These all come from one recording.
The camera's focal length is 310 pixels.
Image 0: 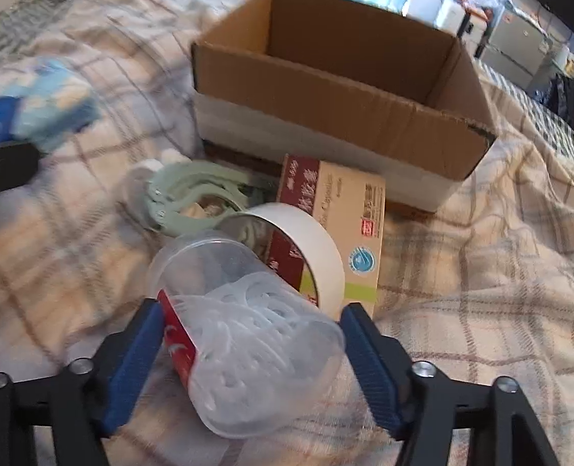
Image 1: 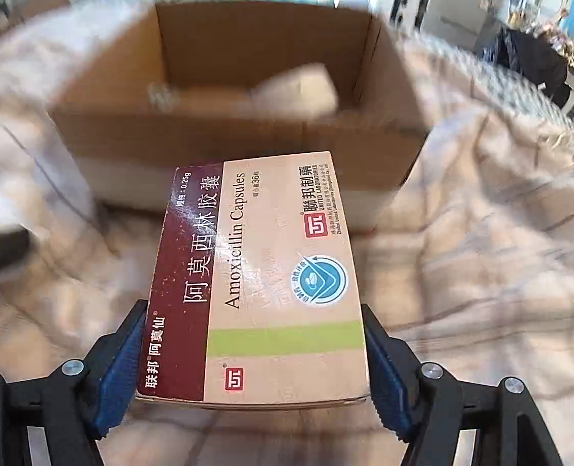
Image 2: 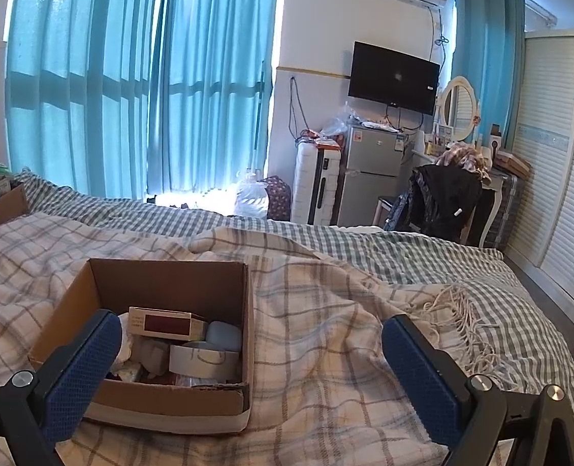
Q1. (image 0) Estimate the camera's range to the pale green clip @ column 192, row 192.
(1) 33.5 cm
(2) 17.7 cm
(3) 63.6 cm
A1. (2)

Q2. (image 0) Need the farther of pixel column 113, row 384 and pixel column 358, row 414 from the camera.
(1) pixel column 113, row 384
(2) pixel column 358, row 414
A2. (2)

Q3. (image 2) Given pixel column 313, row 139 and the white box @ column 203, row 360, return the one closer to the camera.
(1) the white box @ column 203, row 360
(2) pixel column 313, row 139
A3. (1)

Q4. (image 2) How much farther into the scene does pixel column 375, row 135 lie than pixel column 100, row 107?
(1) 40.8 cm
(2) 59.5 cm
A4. (2)

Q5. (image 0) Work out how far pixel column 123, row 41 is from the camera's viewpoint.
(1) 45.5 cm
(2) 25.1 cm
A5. (2)

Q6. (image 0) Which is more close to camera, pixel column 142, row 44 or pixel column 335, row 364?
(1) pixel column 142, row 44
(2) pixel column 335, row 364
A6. (2)

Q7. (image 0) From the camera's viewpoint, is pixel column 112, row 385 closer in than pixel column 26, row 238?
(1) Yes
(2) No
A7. (1)

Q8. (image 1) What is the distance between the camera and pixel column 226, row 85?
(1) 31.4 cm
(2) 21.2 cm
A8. (1)

